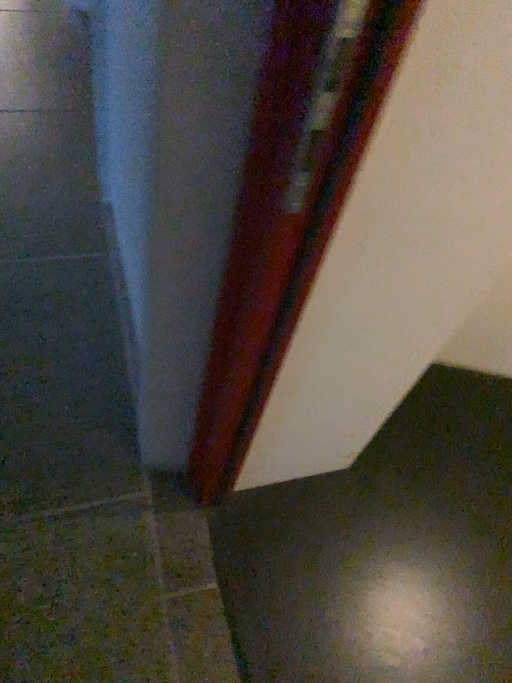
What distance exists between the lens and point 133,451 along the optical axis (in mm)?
1285

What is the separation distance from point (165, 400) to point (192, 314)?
272 millimetres

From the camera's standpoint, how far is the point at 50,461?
4.13 ft

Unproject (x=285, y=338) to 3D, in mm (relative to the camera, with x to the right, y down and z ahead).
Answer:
(41, 6, 761)

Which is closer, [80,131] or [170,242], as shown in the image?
[170,242]

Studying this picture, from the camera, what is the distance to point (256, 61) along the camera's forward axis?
1.71 feet

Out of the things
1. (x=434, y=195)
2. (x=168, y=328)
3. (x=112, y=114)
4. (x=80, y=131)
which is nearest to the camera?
(x=434, y=195)

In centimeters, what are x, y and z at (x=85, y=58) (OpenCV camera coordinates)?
(-66, -107, 219)

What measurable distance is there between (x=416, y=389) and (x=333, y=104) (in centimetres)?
114

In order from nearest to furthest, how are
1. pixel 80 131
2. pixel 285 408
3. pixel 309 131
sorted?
pixel 309 131 < pixel 285 408 < pixel 80 131

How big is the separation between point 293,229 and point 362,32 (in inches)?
8.5

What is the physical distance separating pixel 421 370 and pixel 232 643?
653 millimetres

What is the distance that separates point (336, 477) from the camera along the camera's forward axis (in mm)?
1348

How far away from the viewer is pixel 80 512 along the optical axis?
1.21m

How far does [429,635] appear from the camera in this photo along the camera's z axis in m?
1.18

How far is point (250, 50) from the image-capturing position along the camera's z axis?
0.51m

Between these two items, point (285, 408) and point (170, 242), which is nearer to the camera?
point (170, 242)

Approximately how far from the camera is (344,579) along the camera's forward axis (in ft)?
4.00

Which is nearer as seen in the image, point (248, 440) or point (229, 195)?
point (229, 195)

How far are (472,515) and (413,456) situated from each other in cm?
19

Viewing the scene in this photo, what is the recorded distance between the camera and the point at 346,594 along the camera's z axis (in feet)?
3.94

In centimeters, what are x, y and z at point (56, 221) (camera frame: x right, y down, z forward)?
(-59, -34, 168)

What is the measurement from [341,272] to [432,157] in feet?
0.58
